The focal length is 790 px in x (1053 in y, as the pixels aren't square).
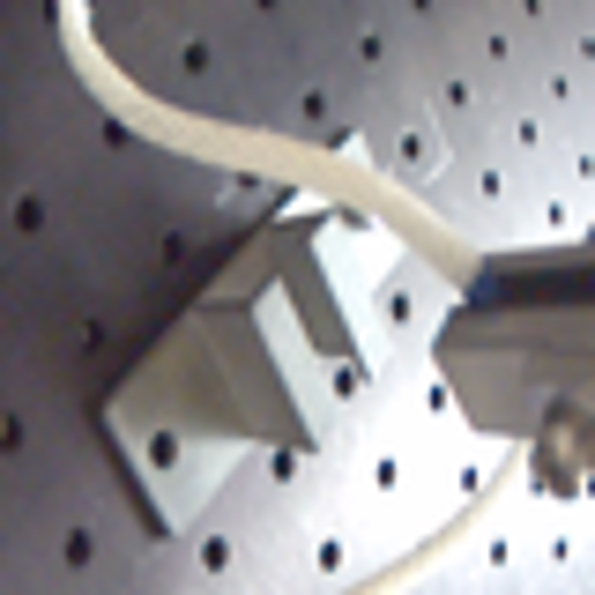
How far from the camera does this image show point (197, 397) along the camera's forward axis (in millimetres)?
177

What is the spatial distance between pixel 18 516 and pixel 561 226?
195 millimetres

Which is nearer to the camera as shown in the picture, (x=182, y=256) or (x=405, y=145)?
(x=182, y=256)

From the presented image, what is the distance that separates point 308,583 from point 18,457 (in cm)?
8.1

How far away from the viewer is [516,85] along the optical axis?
0.251 m

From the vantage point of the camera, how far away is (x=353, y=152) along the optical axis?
204 mm

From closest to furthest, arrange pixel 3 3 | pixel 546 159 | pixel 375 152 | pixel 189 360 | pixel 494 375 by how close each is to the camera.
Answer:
1. pixel 494 375
2. pixel 3 3
3. pixel 189 360
4. pixel 375 152
5. pixel 546 159

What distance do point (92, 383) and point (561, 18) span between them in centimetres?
19.6

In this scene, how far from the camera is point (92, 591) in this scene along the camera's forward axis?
16.5 cm

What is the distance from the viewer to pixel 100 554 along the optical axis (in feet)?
0.545

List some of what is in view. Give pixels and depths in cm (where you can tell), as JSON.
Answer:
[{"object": "fixture", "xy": [249, 360], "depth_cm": 16.8}, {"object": "cable", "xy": [197, 122]}]

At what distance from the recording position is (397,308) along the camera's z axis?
0.226m

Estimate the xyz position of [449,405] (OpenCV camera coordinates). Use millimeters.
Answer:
(45, 24, 230)

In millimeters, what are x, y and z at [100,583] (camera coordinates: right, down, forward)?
(-44, 48, 166)

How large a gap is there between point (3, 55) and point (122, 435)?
0.066 meters

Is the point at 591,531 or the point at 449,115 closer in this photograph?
the point at 449,115

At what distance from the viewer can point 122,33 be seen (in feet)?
0.560

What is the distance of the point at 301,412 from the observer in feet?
0.537
